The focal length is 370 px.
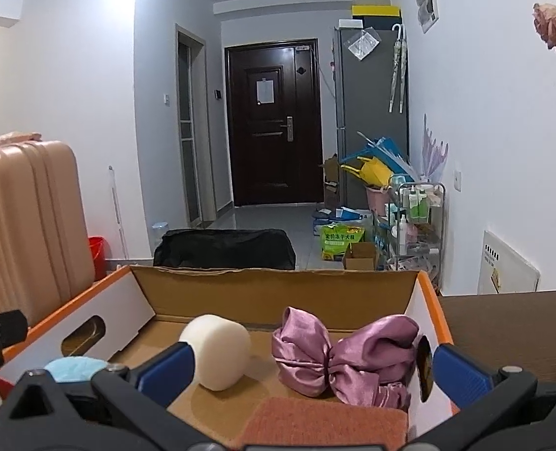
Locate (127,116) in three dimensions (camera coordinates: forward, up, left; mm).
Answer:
(2482, 821, 1120)

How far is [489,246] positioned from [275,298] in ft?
3.589

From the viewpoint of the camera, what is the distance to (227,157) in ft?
15.362

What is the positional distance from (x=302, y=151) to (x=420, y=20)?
2.763m

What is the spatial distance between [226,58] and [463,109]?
3713 millimetres

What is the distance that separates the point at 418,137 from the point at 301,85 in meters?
2.396

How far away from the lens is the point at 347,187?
2.902m

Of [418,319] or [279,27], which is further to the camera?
[279,27]

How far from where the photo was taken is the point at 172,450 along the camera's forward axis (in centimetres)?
5.4

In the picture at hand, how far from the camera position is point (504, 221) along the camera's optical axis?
1056 mm

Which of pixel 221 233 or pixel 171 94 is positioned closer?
pixel 221 233

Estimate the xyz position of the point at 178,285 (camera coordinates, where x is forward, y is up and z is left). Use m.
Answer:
(0.401, -0.066, 0.114)

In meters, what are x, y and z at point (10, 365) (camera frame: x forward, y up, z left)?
(0.222, -0.104, 0.221)

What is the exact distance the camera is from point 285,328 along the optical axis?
28.4cm

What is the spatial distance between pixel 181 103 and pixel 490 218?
311.6 cm

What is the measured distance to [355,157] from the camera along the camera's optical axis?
103.27 inches

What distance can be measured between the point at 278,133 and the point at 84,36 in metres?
2.714

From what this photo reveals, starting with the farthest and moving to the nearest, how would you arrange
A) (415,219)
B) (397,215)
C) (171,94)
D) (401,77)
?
(171,94) > (401,77) > (397,215) > (415,219)

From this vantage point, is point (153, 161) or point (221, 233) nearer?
point (221, 233)

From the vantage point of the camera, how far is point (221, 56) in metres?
4.322

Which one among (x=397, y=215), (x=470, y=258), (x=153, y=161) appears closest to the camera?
(x=470, y=258)

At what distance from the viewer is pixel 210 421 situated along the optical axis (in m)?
0.258

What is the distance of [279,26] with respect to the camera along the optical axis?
412.9cm
